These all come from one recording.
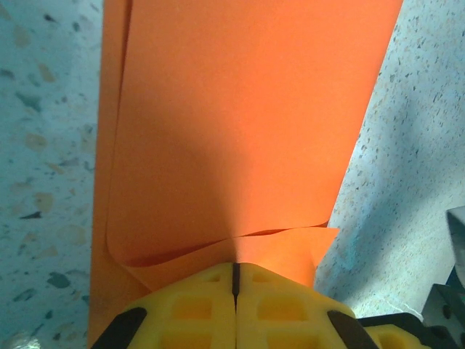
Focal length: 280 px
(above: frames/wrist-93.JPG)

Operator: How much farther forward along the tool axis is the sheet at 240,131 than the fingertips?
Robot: 0.6 cm.
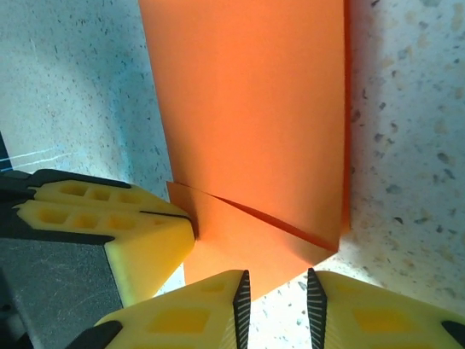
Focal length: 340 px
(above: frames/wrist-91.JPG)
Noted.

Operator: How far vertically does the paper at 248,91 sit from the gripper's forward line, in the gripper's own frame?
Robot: Up 4.5 cm.
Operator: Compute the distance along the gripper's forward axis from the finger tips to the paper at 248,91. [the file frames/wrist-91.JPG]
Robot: 3.6 cm.
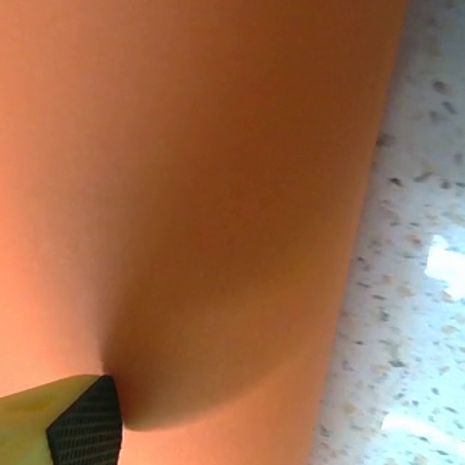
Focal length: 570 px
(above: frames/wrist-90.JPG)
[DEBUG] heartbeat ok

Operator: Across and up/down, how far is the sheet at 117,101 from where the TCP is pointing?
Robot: Left 2.5 cm, then up 5.0 cm.
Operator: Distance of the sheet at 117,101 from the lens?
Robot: 7.6 cm.
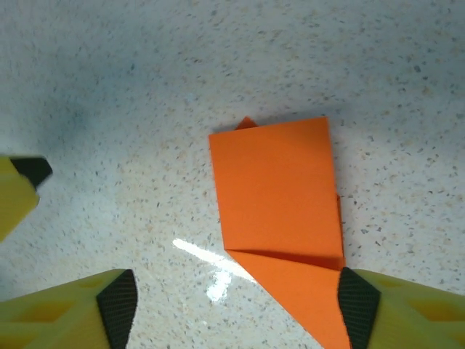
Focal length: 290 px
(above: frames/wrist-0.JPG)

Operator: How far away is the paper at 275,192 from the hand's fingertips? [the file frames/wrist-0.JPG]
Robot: 12.0 cm.
